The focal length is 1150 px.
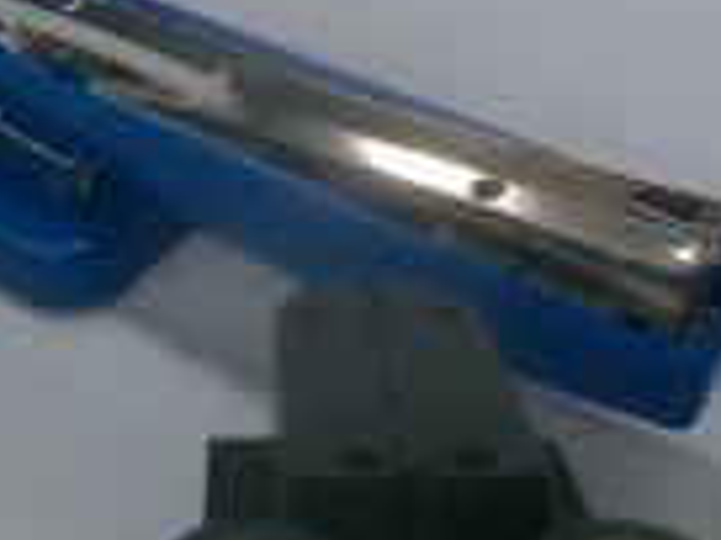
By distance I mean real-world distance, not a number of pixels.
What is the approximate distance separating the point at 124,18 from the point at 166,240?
3.4cm

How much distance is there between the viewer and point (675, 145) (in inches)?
7.98

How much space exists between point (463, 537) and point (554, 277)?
5.8cm

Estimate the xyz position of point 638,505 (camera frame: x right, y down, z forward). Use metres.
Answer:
(0.035, 0.030, 0.150)

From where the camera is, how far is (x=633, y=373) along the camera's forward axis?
0.413 ft

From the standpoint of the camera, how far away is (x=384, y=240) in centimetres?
13.8

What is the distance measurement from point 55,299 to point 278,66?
4.7 centimetres

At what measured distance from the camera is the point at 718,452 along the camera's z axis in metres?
0.157

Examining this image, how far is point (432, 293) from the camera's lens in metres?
0.109

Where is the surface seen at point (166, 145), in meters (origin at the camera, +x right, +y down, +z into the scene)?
(-0.026, -0.017, 0.153)

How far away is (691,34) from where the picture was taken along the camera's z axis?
0.227 m

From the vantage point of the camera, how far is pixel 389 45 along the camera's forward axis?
22.1cm

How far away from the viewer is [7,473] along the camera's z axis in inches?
5.84

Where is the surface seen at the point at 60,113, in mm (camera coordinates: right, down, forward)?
(-43, -22, 162)

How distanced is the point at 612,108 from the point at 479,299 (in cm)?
8.8

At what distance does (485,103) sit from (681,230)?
0.287 ft

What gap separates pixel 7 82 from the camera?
0.537 ft
